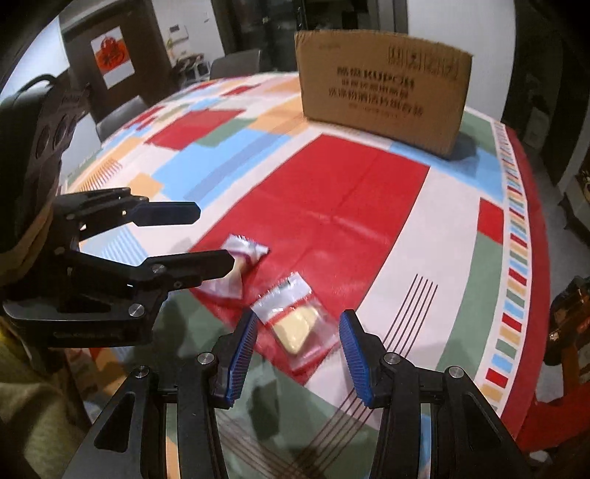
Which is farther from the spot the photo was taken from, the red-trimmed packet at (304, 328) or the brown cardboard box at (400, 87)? The brown cardboard box
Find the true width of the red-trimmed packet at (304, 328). Around 3.7 cm
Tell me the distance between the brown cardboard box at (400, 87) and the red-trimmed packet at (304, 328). Around 27.9 cm
